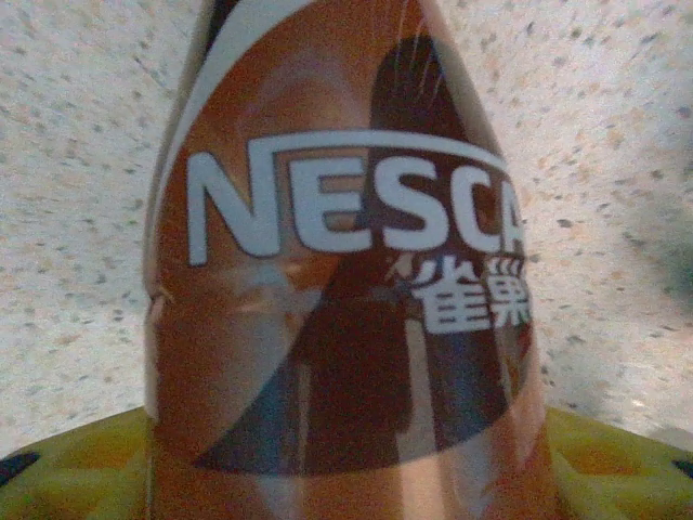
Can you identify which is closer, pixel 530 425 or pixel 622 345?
pixel 530 425

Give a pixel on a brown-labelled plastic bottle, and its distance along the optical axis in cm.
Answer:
(336, 281), 5.5 cm

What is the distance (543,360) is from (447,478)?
0.081 meters

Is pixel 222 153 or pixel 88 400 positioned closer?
pixel 222 153

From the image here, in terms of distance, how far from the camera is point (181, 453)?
54 millimetres

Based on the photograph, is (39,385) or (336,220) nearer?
(336,220)

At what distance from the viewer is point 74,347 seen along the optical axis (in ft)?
0.427

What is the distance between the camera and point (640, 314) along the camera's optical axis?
0.384ft

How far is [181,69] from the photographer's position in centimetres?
12.6

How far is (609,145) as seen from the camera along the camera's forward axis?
0.117m

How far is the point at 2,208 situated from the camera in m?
0.131

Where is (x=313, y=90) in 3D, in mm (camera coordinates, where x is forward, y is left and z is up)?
(60, 5, 24)

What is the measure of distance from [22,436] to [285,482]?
0.130 metres

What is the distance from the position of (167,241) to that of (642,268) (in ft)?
0.402

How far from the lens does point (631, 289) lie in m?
0.117

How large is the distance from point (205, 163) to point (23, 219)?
107 millimetres

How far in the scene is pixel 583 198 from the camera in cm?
11.8

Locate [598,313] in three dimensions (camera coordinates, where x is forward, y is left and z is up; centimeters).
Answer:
(11.8, -7.1, -1.5)
